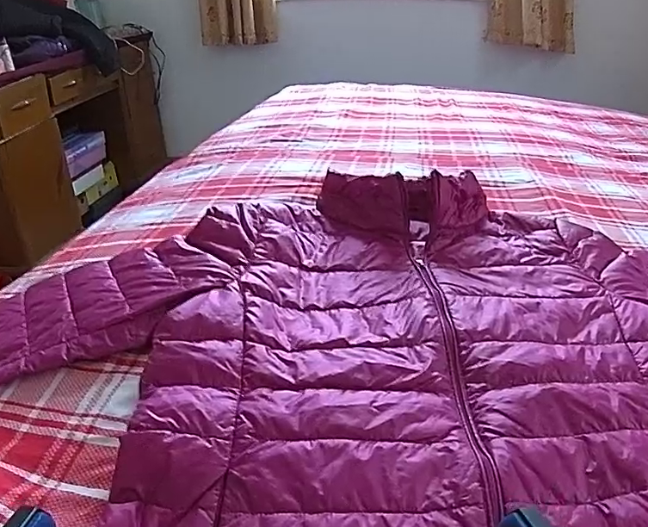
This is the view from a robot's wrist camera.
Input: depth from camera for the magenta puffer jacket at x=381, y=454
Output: The depth is 267 mm.
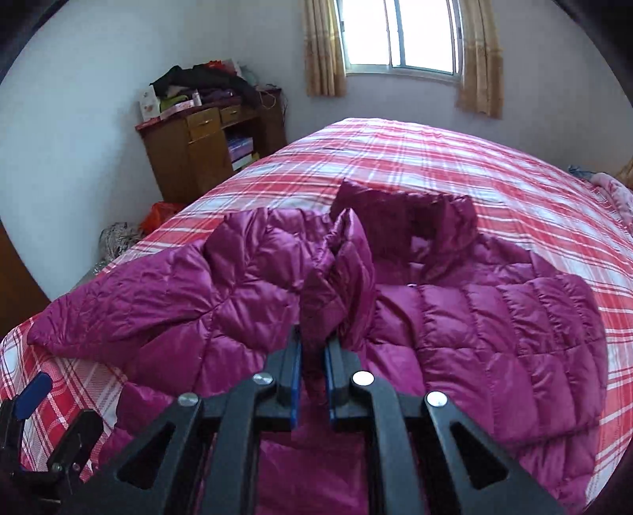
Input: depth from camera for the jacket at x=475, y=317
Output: The depth is 147 mm.
